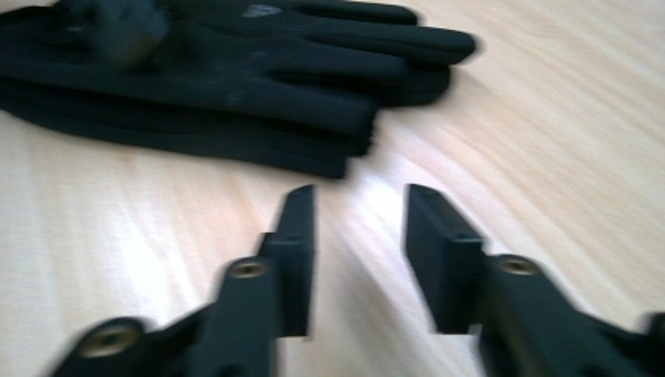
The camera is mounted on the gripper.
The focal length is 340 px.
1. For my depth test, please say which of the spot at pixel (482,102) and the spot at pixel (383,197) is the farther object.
spot at pixel (482,102)
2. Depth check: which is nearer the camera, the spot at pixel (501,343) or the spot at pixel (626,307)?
spot at pixel (501,343)
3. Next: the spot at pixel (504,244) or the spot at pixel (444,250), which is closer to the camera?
spot at pixel (444,250)
